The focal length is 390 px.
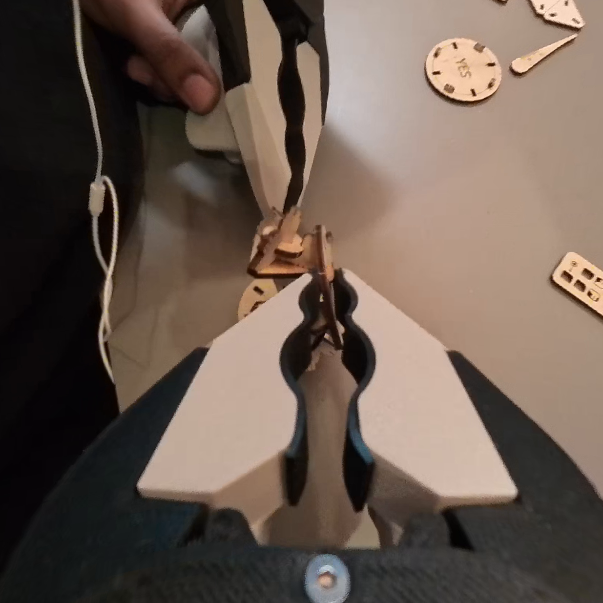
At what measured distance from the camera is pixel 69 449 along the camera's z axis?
22.5 cm

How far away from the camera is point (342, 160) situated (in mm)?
252

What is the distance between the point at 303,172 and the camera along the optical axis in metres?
0.202

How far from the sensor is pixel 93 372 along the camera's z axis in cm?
22.3

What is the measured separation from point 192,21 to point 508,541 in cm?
26.4

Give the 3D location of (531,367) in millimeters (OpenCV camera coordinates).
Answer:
(132, 38, 213)

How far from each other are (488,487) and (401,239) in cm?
19.0

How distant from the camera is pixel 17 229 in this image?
0.178 metres

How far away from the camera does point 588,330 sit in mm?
218

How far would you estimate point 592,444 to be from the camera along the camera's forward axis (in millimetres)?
200

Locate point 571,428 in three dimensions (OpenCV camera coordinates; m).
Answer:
(0.149, 0.070, 0.203)

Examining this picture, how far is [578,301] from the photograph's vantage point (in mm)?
223

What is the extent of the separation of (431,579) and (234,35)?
19.2 centimetres

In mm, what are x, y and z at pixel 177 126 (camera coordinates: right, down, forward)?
(-76, -112, 259)

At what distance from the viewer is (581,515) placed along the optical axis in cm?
5.7
